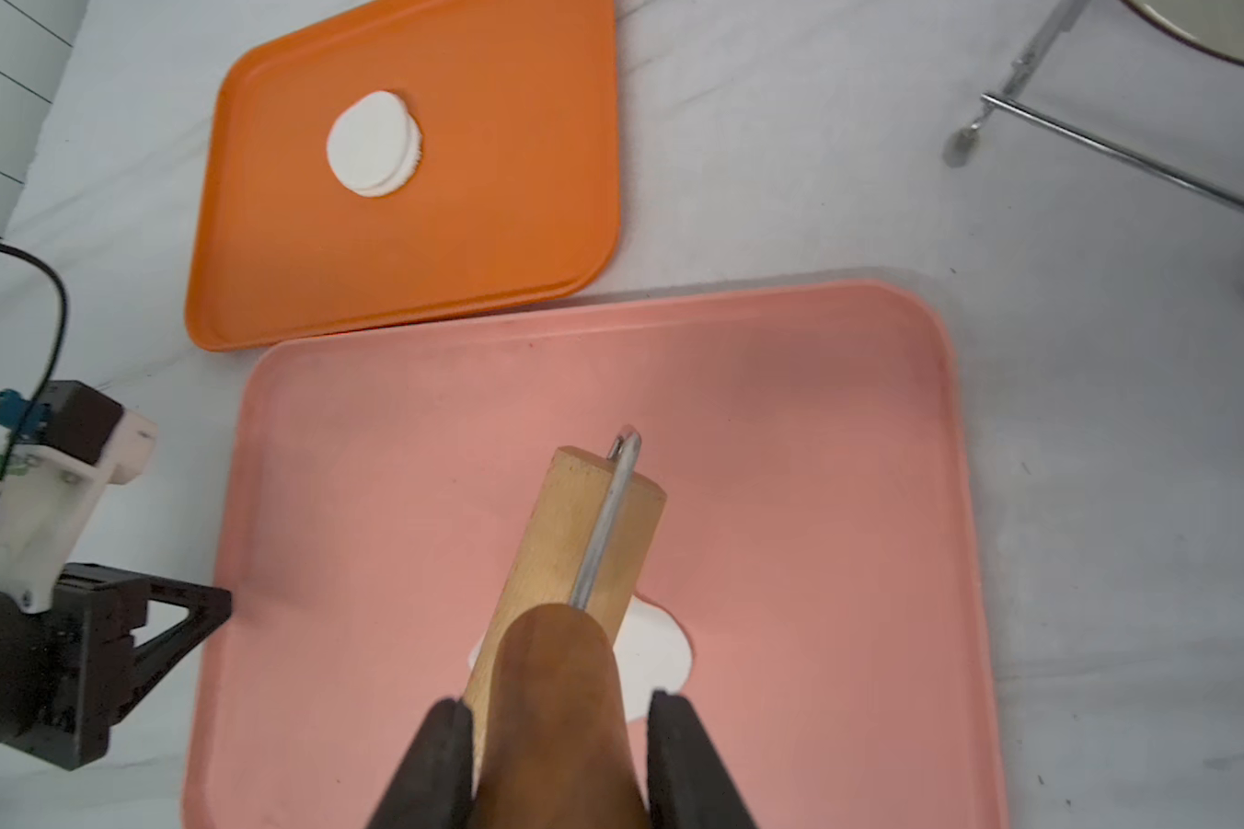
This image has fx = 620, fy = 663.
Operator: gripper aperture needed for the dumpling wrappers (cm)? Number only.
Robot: 6.4
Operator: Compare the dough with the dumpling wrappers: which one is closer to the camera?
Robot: dough
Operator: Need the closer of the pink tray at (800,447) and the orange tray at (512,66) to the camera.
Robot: pink tray
